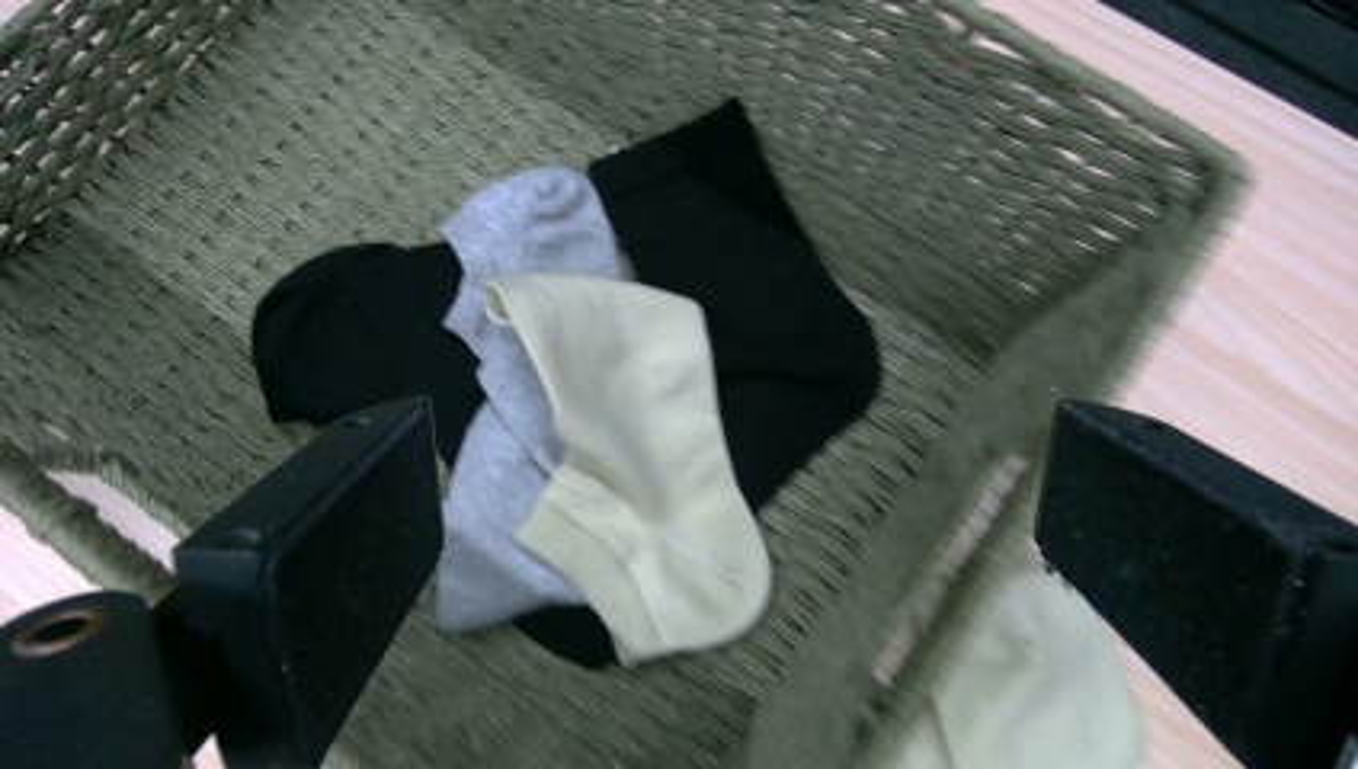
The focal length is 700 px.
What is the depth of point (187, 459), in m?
0.275
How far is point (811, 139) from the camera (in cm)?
28.7
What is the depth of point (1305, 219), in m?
0.306
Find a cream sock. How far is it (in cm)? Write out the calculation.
Pixel: (642, 527)
Endpoints: (570, 277), (671, 651)
Size in the image = sqrt((671 - 570)**2 + (651 - 277)**2) = 387 px
Real size ~ 14.4 cm
Depth = focal length * real size / size in the image = 700 * 14.4 / 387 = 26.0 cm
